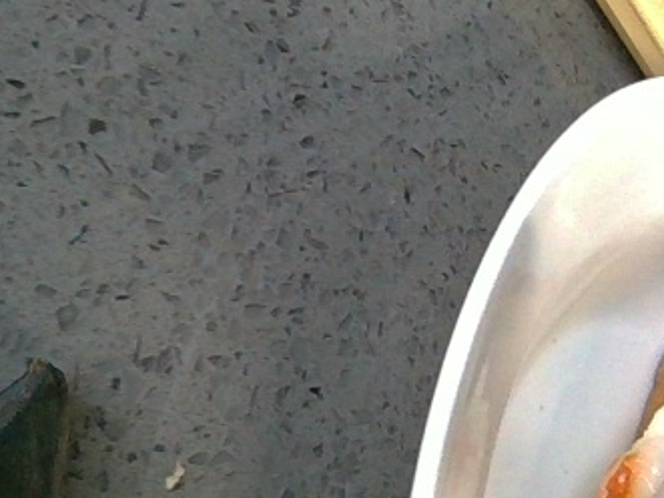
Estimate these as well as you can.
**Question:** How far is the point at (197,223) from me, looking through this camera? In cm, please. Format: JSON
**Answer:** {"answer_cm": 11.5}

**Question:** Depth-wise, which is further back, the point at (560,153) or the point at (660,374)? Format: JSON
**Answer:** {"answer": "point at (660,374)"}

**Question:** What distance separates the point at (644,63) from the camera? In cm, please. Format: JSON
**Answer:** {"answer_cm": 20.6}

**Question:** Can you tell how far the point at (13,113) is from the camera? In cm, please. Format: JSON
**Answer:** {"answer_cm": 9.9}

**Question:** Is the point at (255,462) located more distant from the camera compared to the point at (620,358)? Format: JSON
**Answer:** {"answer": false}

